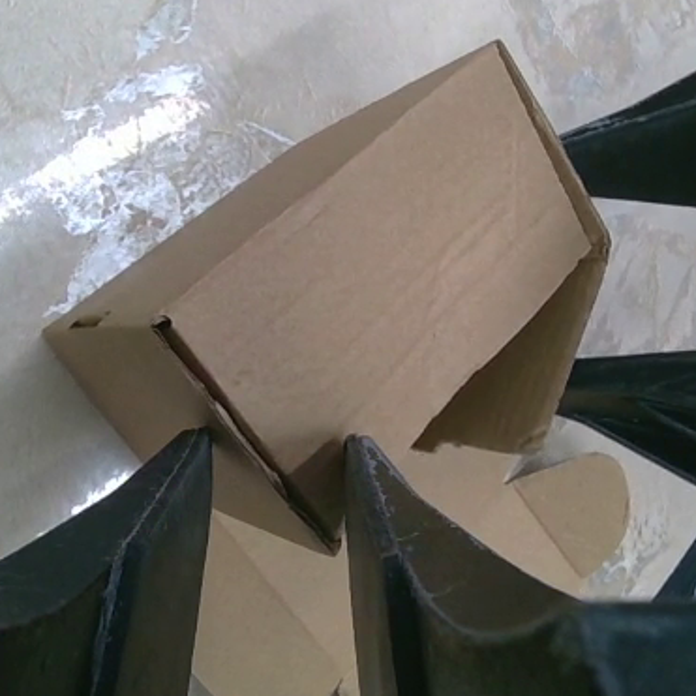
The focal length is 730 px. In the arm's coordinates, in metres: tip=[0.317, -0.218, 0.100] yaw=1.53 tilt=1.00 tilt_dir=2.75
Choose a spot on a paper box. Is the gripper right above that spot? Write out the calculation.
Paper box: pixel (393, 286)
Where the gripper would land: (275, 445)
Offset right in the picture ≈ 0.024 m
Offset up in the picture ≈ 0.033 m
Picture right, in the arm's axes = (cos(yaw), sin(yaw)) = (cos(1.53), sin(1.53)) = (0.041, 0.999)
Picture up, in the arm's axes = (-sin(yaw), cos(yaw)) = (-0.999, 0.041)
Move = offset right × picture right + offset up × picture up = 0.024 × (0.041, 0.999) + 0.033 × (-0.999, 0.041) = (-0.032, 0.025) m
New position = tip + move = (0.317, -0.218) + (-0.032, 0.025) = (0.285, -0.193) m
Length of the move = √((-0.032)² + 0.025²) = 0.041 m
Lined up (within 0.02 m)? 0.041 ≥ 0.02, so no
